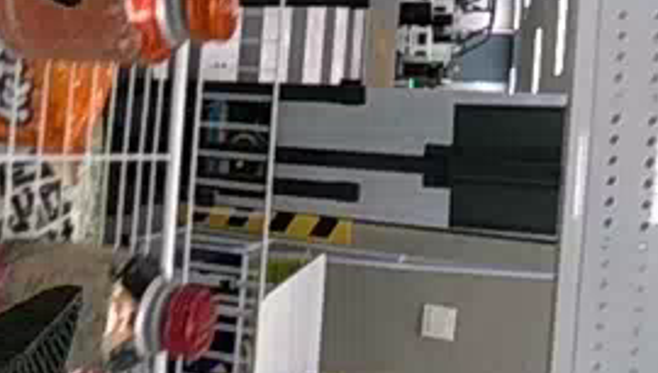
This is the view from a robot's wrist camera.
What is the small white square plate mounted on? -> It is on the plain grey-beige wall.
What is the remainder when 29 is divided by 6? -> Five
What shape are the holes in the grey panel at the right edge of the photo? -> The holes are small and round.
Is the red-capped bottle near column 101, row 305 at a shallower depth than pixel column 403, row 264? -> yes
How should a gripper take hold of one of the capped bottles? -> Grip gently around its body.
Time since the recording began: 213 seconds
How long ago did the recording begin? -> The recording began 213 seconds ago.
